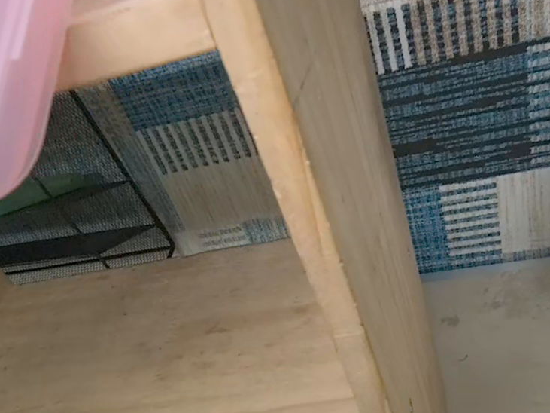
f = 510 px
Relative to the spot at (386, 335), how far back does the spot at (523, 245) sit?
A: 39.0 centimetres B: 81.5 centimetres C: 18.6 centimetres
A
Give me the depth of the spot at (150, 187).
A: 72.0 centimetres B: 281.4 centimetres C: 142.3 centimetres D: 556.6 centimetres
A
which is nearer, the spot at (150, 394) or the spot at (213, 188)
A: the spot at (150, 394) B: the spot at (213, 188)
A
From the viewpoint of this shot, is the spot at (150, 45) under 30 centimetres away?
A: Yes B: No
A
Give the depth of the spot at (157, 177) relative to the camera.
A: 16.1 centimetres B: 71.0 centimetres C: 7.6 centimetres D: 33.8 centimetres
B
